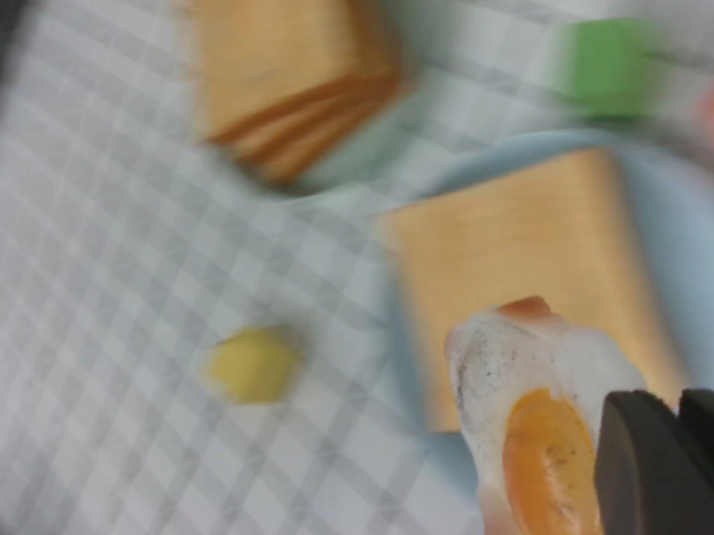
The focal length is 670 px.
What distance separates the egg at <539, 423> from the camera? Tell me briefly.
Around 0.147 m.

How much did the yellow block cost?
I can't tell its price from a photo.

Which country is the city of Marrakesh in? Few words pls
It's in Morocco

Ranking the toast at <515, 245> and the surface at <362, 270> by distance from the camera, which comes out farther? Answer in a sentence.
It would be the surface at <362, 270>.

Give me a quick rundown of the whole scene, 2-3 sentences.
A dark gripper at the lower right is next to a white item with an orange-yellow centre that looks like a fried egg. Behind it, out of focus, are bread-like slices on two pale blue-green dishes, plus a green block and a yellow block. Everything sits over a grey and white checked surface.

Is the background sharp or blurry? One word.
Blurry

